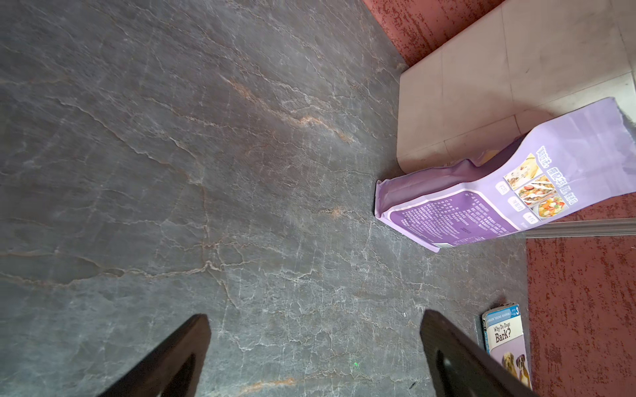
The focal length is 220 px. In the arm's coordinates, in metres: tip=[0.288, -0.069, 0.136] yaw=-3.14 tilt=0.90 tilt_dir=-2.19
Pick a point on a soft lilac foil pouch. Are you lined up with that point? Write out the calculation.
Soft lilac foil pouch: pixel (568, 167)
Going straight down, the gripper lands at: (230, 286)
Gap right in the picture ≈ 0.259 m
Gap up in the picture ≈ 0.101 m
Picture right, in the arm's axes = (cos(yaw), sin(yaw)) = (cos(-3.14), sin(-3.14)) = (-1.000, -0.002)
Picture up, in the arm's axes = (-sin(yaw), cos(yaw)) = (0.002, -1.000)
Move = gap right × picture right + gap up × picture up = 0.259 × (-1.000, -0.002) + 0.101 × (0.002, -1.000) = (-0.259, -0.102) m
Goal = tip + move = (0.288, -0.069) + (-0.259, -0.102) = (0.029, -0.171) m
Distance to move = √((-0.259)² + (-0.102)²) = 0.278 m
Lined up (within 0.02 m)? 0.278 ≥ 0.02, so no
